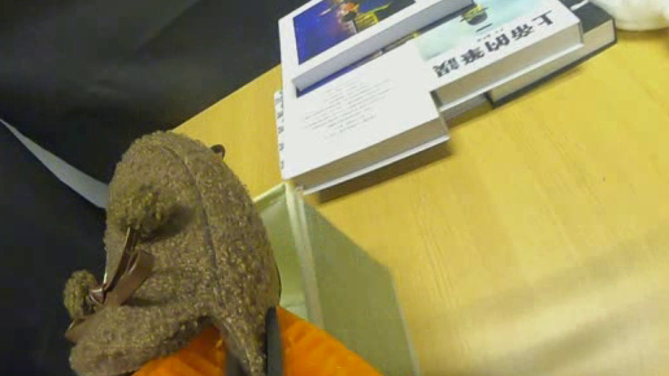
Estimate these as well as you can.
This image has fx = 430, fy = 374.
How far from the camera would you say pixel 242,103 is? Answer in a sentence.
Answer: The range from the camera to pixel 242,103 is 670 mm.
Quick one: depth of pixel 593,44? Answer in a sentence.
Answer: In this image, the depth of pixel 593,44 is roughly 359 mm.
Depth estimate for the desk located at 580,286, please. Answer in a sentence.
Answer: The desk located at 580,286 appears at a camera distance of 285 mm.
